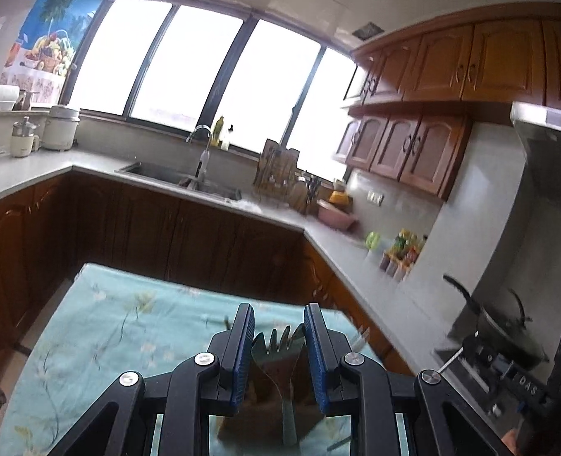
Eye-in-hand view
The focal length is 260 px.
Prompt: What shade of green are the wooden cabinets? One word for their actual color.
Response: Brown

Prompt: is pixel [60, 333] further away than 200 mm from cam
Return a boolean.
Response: true

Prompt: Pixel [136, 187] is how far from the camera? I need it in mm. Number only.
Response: 1168

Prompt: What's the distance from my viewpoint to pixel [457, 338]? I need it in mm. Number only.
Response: 796

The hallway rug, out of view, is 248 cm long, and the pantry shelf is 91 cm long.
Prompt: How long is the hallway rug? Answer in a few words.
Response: 248 cm

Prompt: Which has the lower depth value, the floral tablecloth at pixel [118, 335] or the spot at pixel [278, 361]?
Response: spot at pixel [278, 361]

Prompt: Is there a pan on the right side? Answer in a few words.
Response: Yes, there is.

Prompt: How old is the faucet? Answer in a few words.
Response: Can't tell from the photo.

